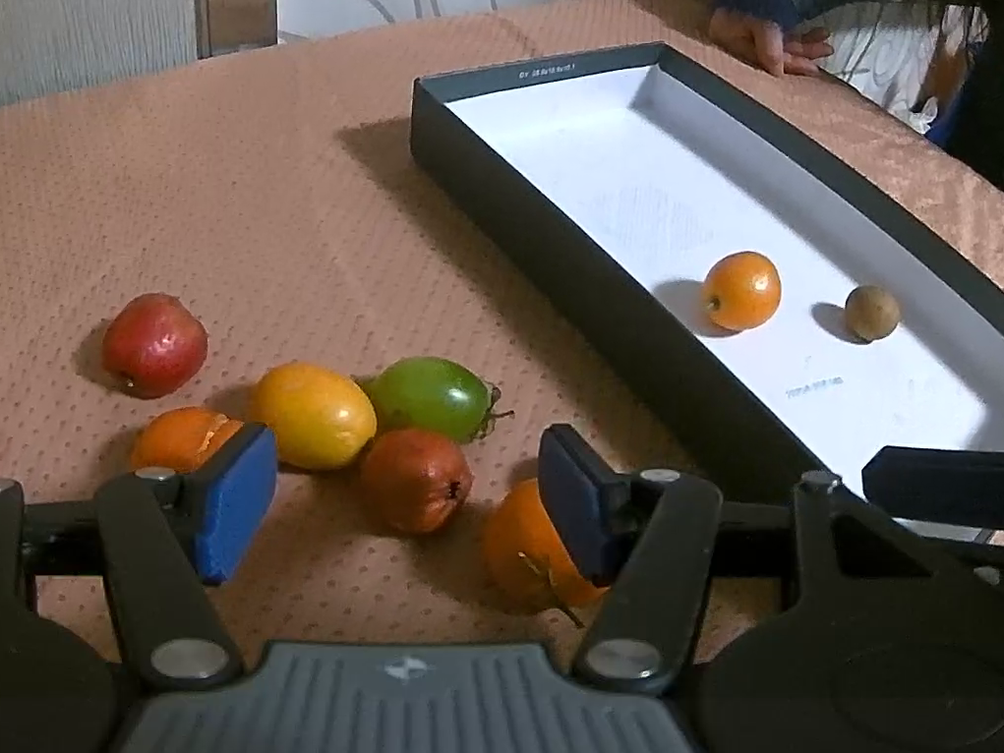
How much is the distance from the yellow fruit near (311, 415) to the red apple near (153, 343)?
Close to 5.9 centimetres.
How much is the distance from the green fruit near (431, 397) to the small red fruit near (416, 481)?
Close to 3.2 centimetres.
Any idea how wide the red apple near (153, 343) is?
3.3 centimetres
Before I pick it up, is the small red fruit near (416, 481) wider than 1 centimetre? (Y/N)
Y
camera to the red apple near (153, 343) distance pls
I'd estimate 22.7 centimetres.
